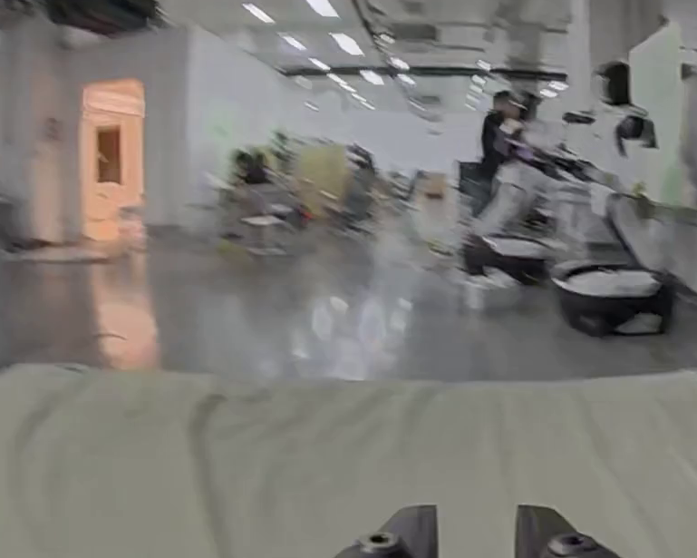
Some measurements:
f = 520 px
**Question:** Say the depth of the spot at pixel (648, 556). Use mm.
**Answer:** about 425 mm

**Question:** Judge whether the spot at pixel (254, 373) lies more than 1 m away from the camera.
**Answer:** yes

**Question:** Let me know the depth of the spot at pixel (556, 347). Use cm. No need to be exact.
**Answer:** about 250 cm

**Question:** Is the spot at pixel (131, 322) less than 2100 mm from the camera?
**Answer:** no

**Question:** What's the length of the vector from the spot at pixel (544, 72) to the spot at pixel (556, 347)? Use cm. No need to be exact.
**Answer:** about 555 cm

